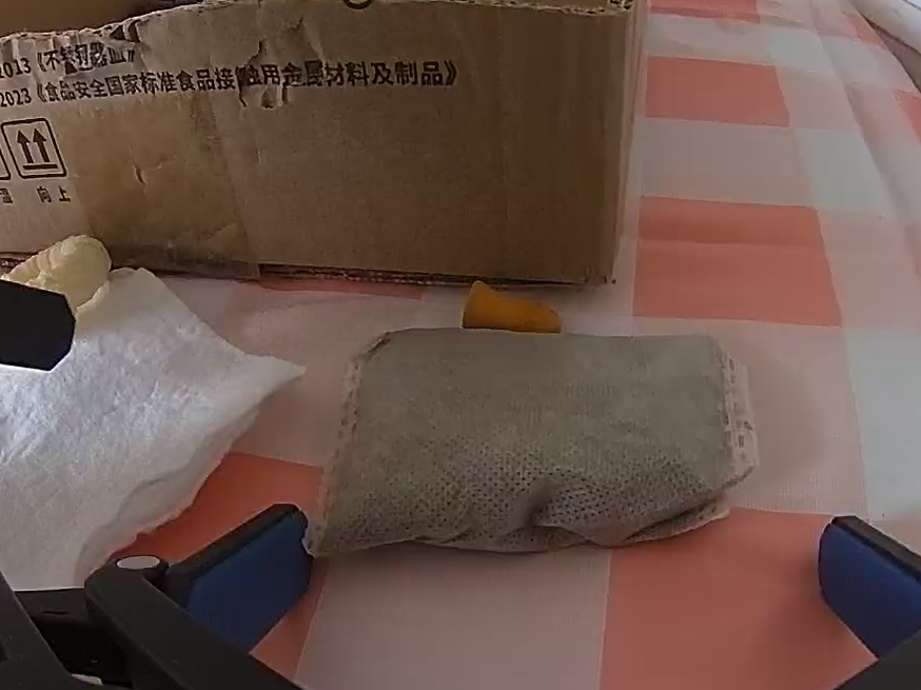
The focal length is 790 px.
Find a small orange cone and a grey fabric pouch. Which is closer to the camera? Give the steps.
Small orange cone: pixel (508, 312), depth ≈ 18.8 cm
Grey fabric pouch: pixel (537, 444), depth ≈ 15.1 cm
Depths: 15.1 < 18.8
Answer: grey fabric pouch
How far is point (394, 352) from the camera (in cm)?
17.5
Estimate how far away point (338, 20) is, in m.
0.150
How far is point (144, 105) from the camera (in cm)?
16.6
